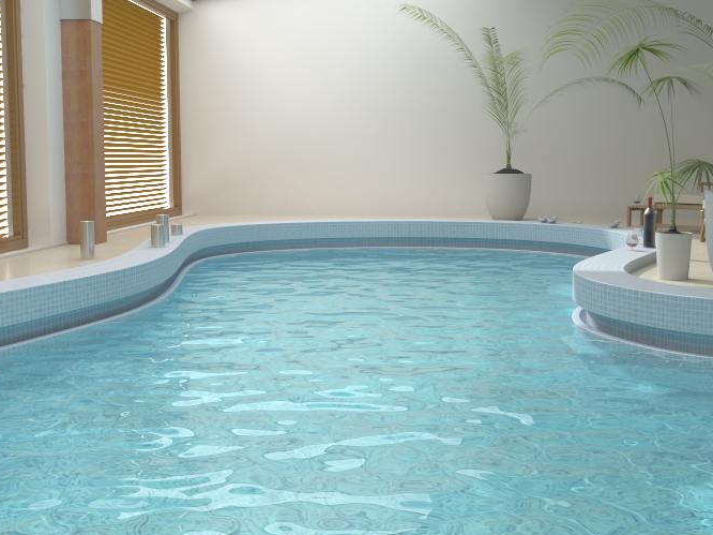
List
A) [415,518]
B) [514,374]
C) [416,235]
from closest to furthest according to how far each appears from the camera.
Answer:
[415,518]
[514,374]
[416,235]

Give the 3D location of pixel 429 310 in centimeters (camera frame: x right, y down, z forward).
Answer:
(54, 31, 693)

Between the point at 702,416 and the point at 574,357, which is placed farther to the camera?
the point at 574,357

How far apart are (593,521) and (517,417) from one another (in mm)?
1170

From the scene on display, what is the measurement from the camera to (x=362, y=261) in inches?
406

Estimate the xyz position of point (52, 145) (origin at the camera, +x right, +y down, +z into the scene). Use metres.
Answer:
(-2.90, -1.17, 9.18)

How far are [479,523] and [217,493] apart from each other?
2.88 feet

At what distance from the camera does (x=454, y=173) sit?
14043mm

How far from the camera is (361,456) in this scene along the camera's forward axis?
140 inches

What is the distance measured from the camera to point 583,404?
167 inches

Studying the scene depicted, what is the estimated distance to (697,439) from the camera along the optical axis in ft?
12.2

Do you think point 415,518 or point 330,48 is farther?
point 330,48

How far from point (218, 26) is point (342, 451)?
1152 centimetres

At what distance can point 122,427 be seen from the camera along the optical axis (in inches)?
156

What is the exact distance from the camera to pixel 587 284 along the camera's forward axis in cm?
605

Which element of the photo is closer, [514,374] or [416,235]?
[514,374]

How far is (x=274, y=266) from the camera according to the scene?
9831mm

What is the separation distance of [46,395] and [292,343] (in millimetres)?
1606

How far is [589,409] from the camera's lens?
4174 mm

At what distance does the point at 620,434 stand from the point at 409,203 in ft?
34.5

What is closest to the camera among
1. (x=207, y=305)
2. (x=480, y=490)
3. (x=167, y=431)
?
(x=480, y=490)

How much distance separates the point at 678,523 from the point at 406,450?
109 centimetres

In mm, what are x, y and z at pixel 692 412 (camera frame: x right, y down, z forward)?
(1463, 630, 4099)
